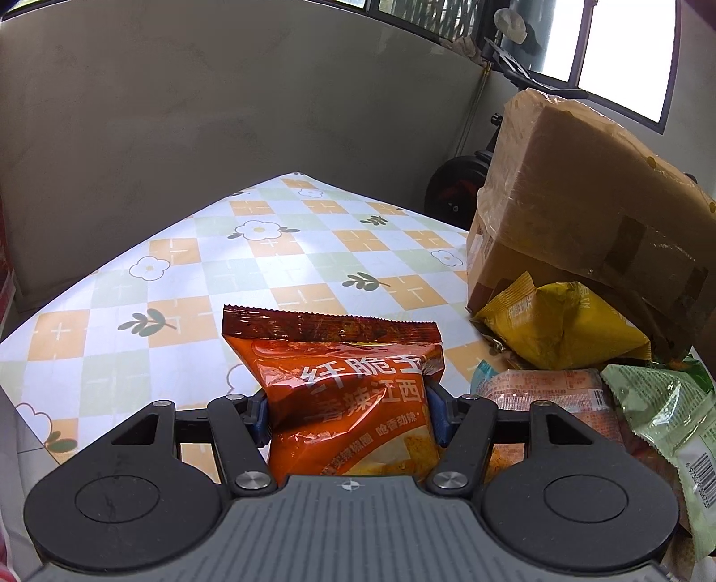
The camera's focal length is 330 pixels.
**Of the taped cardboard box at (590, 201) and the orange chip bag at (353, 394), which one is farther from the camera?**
the taped cardboard box

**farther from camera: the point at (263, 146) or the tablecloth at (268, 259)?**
the point at (263, 146)

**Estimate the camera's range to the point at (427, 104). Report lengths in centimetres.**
126.5 cm

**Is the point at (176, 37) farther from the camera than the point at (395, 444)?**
yes

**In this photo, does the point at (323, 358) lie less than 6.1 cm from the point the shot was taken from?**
no

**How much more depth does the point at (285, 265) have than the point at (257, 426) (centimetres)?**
23.4 cm

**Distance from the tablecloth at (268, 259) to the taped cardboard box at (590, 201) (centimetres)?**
30.5 cm

